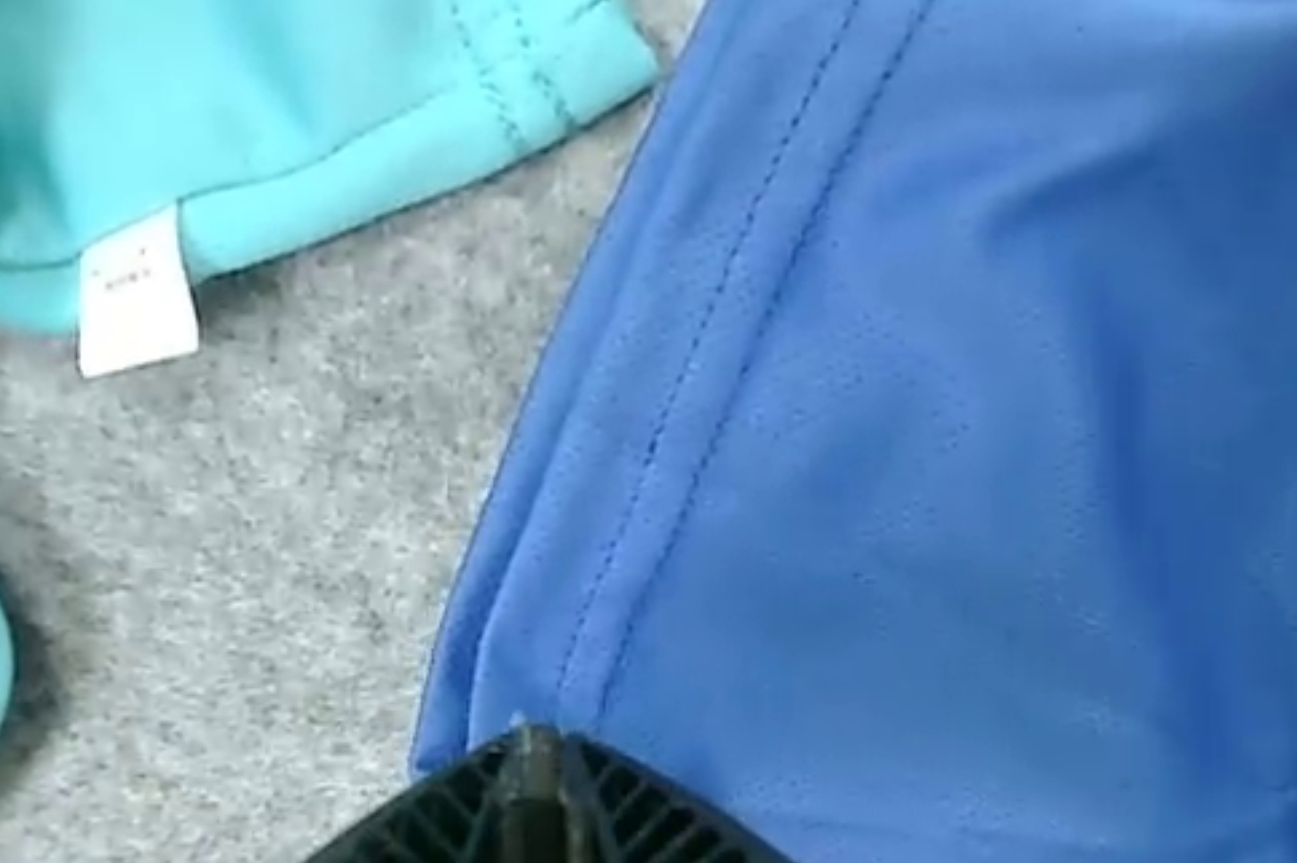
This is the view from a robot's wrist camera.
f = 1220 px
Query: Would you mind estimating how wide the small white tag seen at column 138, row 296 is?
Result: ~1.3 cm
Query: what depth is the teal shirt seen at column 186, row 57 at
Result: ~14.8 cm
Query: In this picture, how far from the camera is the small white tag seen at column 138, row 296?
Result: ~14.3 cm
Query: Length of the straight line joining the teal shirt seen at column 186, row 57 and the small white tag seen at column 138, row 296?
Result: ~3.0 cm
